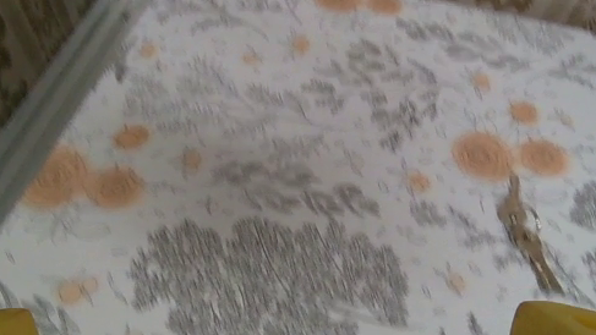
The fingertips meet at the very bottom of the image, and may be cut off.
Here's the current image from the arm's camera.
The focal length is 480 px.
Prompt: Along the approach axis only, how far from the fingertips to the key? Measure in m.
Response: I'd say 0.163 meters.

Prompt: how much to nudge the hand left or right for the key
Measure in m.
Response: That's 0.156 meters right.

